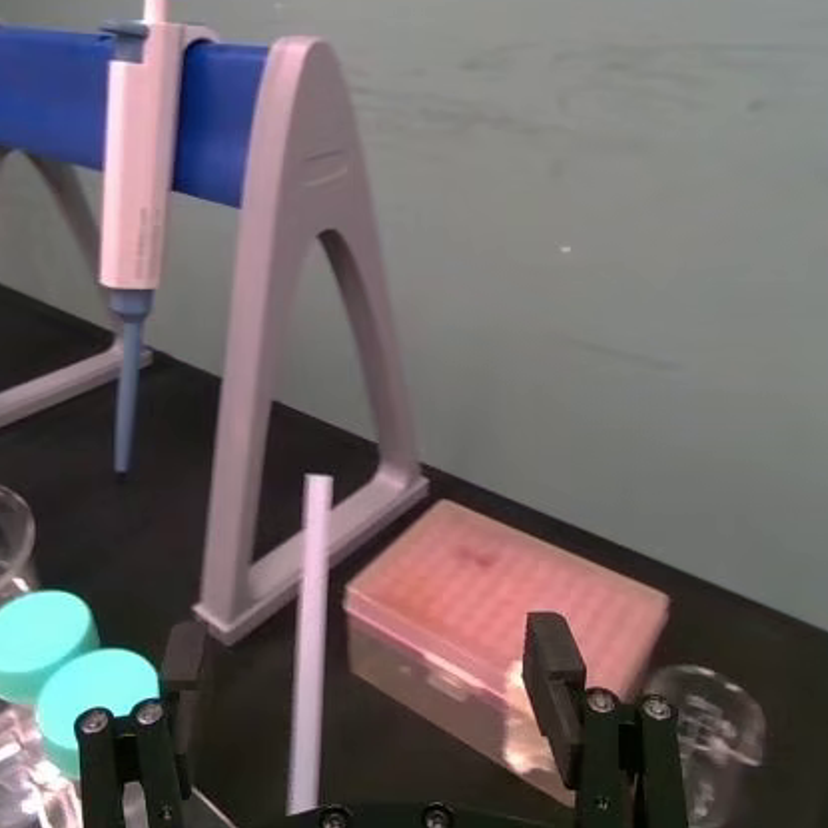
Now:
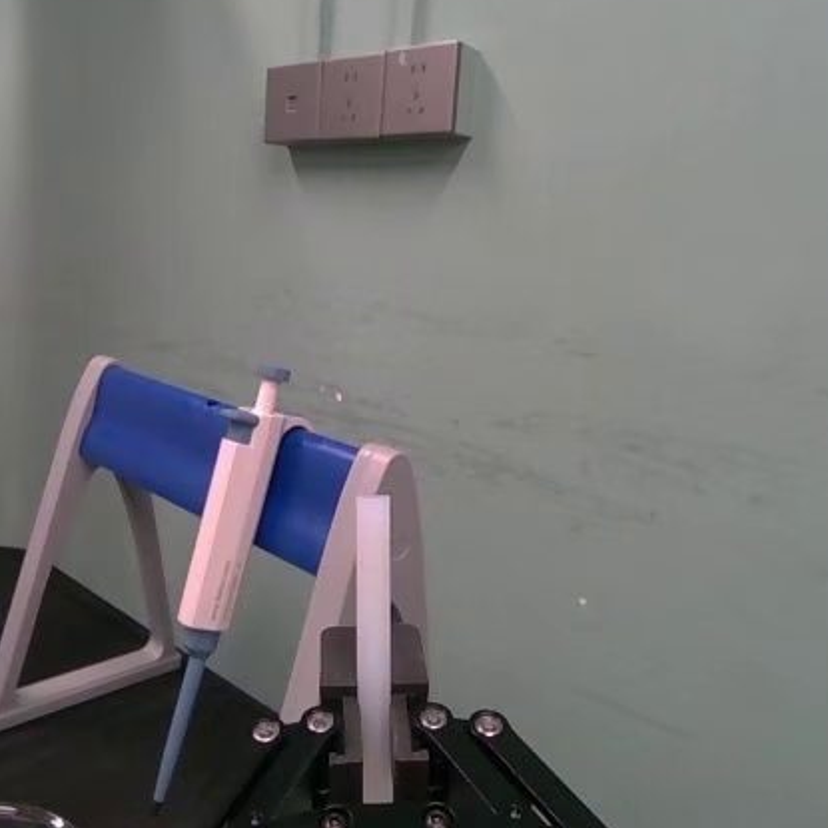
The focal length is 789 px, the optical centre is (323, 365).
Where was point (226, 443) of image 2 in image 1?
[115, 66]
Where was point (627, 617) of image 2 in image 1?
[612, 258]
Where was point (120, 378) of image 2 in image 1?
[5, 38]
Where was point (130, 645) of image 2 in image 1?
[95, 348]
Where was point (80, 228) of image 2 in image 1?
out of view
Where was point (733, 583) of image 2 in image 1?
[725, 204]
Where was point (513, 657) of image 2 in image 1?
[497, 318]
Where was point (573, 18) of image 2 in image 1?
out of view
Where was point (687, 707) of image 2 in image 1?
[673, 339]
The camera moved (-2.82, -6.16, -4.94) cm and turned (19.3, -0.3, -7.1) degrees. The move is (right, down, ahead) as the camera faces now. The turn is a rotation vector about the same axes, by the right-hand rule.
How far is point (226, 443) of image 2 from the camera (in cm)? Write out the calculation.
Same point in image 1: (115, 66)
Lens distortion: small
Without the rotation = (115, 66) rotated by (-19.3, 0.3, 7.1) degrees = (154, 323)
Disparity in y = 323 - 443 = -120 px
Pixels from centre = 323 - 365 = -42 px
Depth = (focal length * move down - pixels from centre * move ahead) / disparity = (789 * (-6.16) - (-42) * (-4.94)) / (-120) = (-4860.24 - 207.48) / (-120) = -5067.72 / (-120) = 42.2 cm
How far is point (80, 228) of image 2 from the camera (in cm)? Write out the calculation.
Same point in image 1: out of view, so can't triangulate
Depth ≈ 123.0 cm
